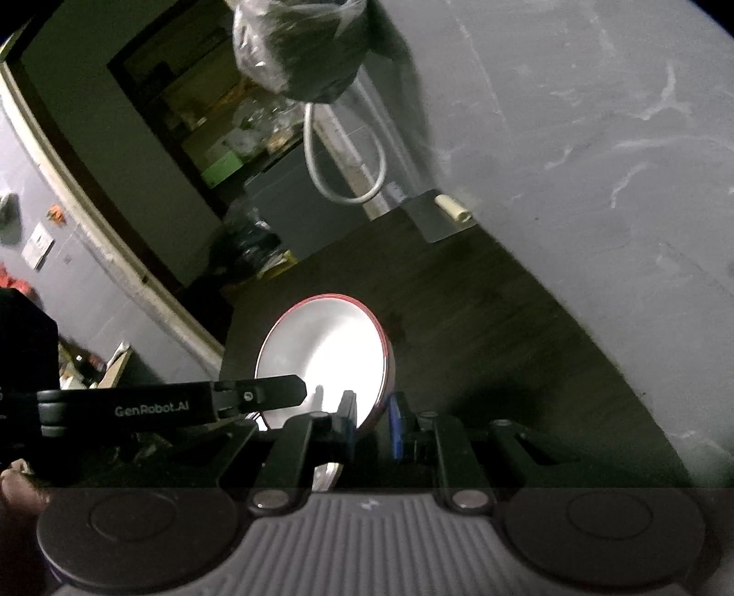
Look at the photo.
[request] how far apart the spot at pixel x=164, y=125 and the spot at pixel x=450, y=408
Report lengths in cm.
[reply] 223.3 centimeters
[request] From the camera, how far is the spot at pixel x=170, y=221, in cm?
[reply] 160.8 centimeters
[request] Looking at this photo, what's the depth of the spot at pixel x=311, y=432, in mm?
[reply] 88 millimeters
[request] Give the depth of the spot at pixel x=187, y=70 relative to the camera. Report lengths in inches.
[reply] 55.5 inches
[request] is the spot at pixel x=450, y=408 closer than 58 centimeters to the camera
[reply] yes
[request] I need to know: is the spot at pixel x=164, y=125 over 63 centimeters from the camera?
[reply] yes
